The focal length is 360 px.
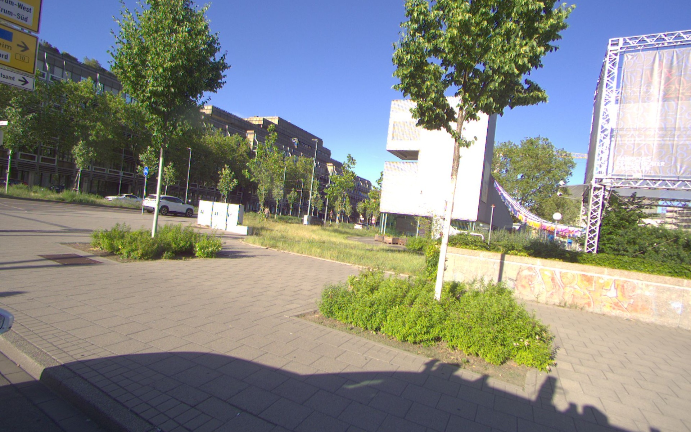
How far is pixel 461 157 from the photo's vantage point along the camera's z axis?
521cm

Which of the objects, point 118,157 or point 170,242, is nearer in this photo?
point 170,242

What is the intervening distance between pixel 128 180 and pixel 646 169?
74893 mm

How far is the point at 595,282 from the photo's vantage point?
24.4 feet

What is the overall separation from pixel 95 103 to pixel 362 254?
56.9 m

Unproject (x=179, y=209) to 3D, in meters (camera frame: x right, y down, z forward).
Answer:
(-14.31, -1.32, 30.35)

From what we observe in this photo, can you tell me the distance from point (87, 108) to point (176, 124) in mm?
55267

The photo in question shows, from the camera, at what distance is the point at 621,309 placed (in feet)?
23.6

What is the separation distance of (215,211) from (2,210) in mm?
9018

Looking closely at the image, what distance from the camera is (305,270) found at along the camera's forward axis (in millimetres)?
8359

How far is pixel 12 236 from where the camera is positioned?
893 centimetres

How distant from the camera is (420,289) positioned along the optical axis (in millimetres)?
6034

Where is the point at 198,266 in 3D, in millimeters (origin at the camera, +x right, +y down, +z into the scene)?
(-3140, 839, 7487)

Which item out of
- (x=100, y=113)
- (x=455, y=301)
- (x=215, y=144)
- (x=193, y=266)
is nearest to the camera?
(x=455, y=301)

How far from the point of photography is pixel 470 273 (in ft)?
28.5

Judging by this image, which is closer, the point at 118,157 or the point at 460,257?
the point at 460,257

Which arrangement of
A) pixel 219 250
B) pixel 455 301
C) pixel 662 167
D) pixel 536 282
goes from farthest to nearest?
1. pixel 662 167
2. pixel 219 250
3. pixel 536 282
4. pixel 455 301

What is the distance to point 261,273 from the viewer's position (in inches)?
294

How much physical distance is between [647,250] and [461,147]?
1149 centimetres

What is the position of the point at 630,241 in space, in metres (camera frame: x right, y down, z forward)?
(10.58, 0.54, 13.25)

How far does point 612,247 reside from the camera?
1406 centimetres

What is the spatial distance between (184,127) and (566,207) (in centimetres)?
8008

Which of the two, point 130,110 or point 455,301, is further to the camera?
point 130,110
